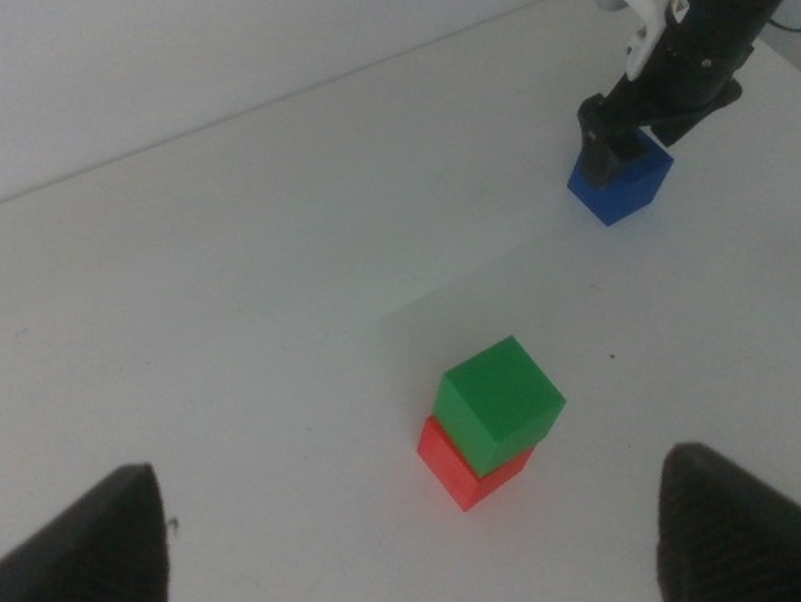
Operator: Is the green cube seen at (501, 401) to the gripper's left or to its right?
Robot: right
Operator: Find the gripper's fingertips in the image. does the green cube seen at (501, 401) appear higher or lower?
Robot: Higher.
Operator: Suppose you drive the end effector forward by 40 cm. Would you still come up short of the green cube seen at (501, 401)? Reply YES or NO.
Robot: NO.
